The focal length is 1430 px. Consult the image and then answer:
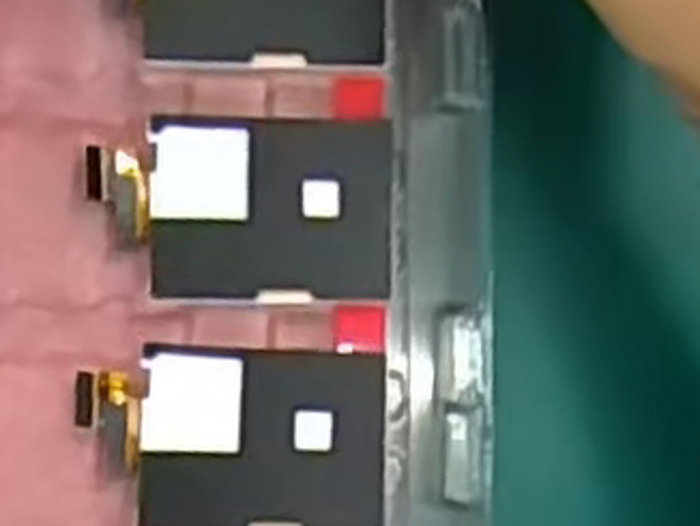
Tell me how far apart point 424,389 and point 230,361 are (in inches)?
1.69

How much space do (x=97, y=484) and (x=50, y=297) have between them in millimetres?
36

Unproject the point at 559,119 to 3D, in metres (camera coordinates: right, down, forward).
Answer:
(0.047, -0.032, 0.327)

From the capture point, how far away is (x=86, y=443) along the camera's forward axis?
0.265 meters

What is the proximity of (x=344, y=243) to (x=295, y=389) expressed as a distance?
29mm

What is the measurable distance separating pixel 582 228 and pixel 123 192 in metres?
0.115

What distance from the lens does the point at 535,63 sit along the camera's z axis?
323 millimetres

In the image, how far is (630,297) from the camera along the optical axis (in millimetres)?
330

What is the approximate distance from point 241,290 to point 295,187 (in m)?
0.022

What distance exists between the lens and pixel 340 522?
0.269 m

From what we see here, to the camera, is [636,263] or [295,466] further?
[636,263]

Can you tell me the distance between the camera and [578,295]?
330mm

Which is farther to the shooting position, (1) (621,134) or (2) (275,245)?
(1) (621,134)

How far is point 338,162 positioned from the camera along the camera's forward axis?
0.273 metres

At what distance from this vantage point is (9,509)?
26.2cm

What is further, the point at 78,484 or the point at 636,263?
the point at 636,263

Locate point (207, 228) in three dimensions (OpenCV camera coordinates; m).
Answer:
(-0.027, -0.006, 0.268)

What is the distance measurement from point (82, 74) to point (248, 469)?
8.1 cm

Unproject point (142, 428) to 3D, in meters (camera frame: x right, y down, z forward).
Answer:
(-0.038, 0.031, 0.262)

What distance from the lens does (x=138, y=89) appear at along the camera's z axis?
27.2cm

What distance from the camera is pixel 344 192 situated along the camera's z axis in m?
0.273
